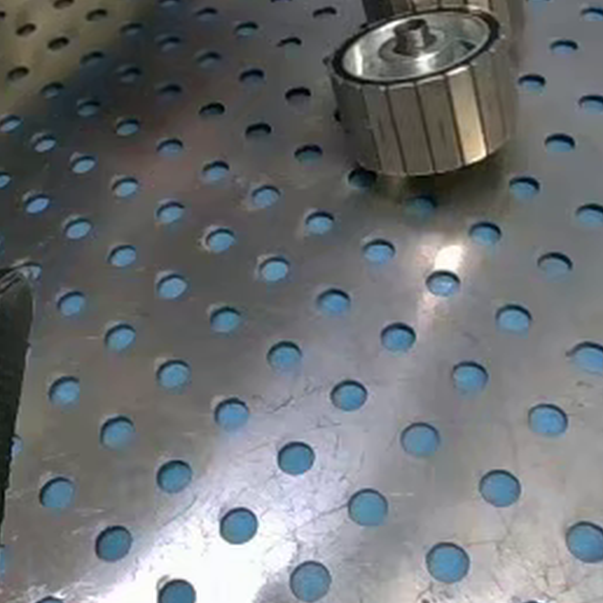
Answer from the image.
How much jaw opening does the metal roller at (424, 85) require in m? Digits only.
Answer:
0.035
